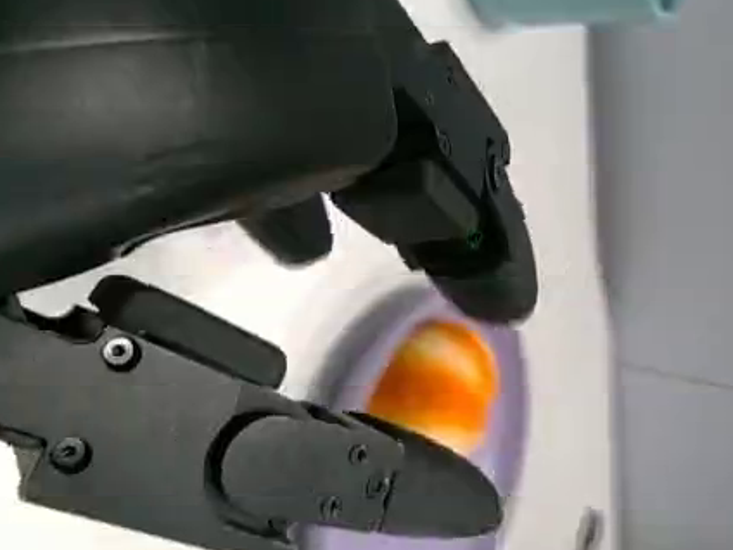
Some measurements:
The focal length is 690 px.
### Work out how far the spot at (284, 308) is from the camera's viewpoint.
It's roughly 284 mm from the lens.

### Is the spot at (588, 479) more remote from the camera than the spot at (707, 317)? Return a boolean.
True

### From the camera's point of view, is the spot at (578, 116) more than 240 mm away? Return a boolean.
True

### depth from camera for the spot at (569, 509)
Approximately 634 mm.

### What's the range from the camera to the spot at (630, 495)?
The depth is 726 mm.

### Find the distance between the spot at (569, 509) and the spot at (707, 317).
Approximately 224 mm.

### how far is it the spot at (588, 479) to the spot at (706, 262)
About 256 mm apart.

### Give the 3D distance separating the spot at (630, 495) and the spot at (578, 116).
Straight line: 441 mm.

